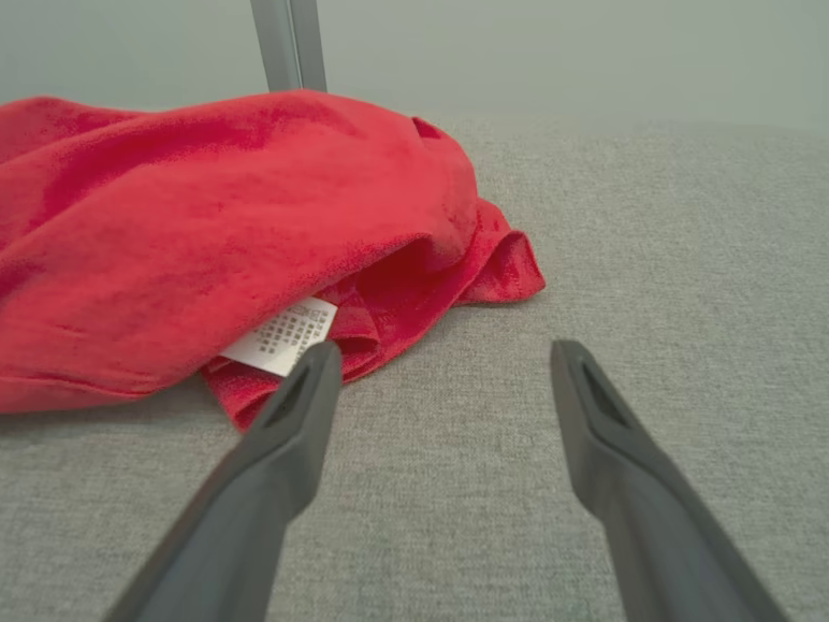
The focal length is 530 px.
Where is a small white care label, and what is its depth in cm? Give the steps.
Pixel: (268, 349)
Edges: (251, 365), (337, 309)
Size in the image = √((337 - 251)² + (365 - 309)²) = 103 px
Actual size ≈ 3.1 cm
Depth = focal length · actual size / size in the image = 530 · 3.1 / 103 = 16.0 cm
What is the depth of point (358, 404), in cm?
17.7
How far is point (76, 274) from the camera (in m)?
0.150
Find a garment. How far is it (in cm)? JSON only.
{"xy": [34, 247], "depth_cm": 14.9}
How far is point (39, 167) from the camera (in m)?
0.155
